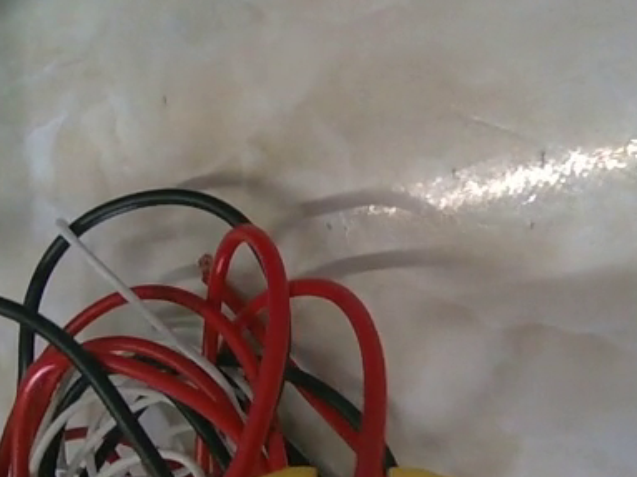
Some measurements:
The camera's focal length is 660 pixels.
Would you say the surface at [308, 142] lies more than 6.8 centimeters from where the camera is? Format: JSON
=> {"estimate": true}
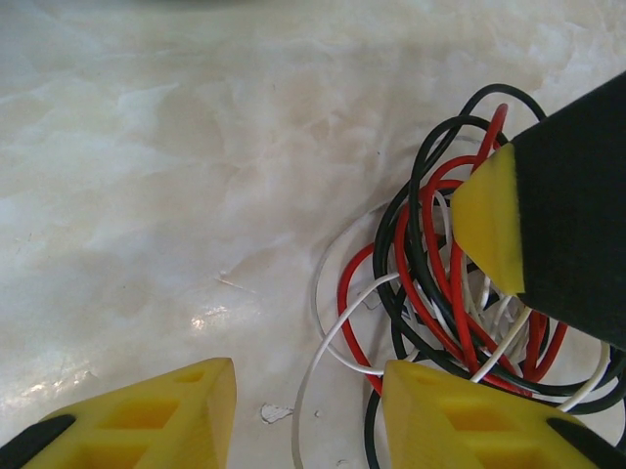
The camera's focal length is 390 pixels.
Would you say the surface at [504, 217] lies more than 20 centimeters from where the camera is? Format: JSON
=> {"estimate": false}
